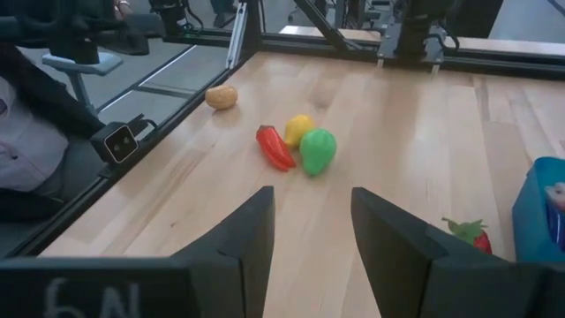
Turn the image a quarter turn anticlockwise: which of the strawberry at pixel column 468, row 230 or the red pepper at pixel column 271, row 142 is then nearer the left-hand edge? the red pepper
After trading the spots of the red pepper at pixel column 271, row 142 and the strawberry at pixel column 468, row 230, which way would the strawberry at pixel column 468, row 230 have moved in the picture, right or left? left
If a scanner bar swept this photo starting at its right side, which would it pass over later, the strawberry at pixel column 468, row 230 or the red pepper at pixel column 271, row 142? the red pepper
With y growing downward, would a filter keeping objects whose y is smaller than the y of the red pepper at pixel column 271, row 142 keep the strawberry at pixel column 468, row 230? no
